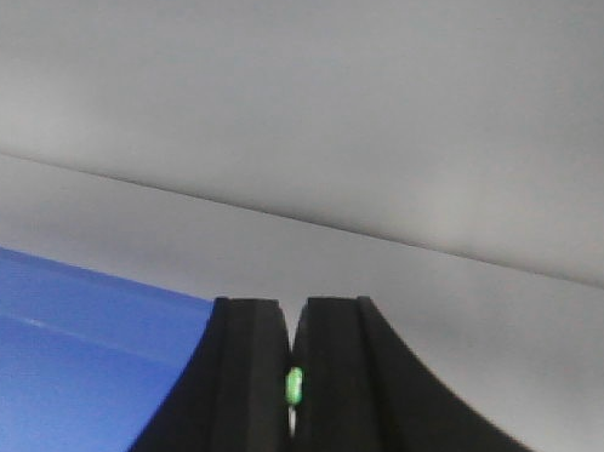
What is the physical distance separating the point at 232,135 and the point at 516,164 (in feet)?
0.753

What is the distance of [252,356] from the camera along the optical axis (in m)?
0.099

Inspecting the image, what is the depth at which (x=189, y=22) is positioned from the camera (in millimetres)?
483

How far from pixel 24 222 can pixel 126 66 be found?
6.29 inches

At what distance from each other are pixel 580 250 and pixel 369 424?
42.1cm

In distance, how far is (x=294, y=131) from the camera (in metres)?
0.491

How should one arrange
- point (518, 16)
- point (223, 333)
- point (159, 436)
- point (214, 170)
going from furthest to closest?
point (214, 170) → point (518, 16) → point (223, 333) → point (159, 436)

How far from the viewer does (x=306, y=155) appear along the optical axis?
1.625 ft

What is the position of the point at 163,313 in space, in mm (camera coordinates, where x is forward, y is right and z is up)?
(324, -74, -47)

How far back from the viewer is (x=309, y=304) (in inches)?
4.50

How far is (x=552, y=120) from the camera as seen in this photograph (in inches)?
16.82

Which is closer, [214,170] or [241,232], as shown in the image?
[241,232]

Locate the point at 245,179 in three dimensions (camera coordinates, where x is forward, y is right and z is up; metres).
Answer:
(0.521, -0.049, 0.040)

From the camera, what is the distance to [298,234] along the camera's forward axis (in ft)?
1.597

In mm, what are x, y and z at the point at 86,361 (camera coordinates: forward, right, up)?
(319, -113, -71)

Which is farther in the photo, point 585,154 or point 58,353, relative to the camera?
point 585,154

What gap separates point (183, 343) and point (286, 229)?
0.187 metres

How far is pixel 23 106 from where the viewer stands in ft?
1.850

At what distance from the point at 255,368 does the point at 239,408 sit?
11mm

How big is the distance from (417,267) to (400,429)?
386 mm

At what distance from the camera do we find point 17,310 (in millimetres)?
346

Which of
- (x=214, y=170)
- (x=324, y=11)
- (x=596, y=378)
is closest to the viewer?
(x=596, y=378)
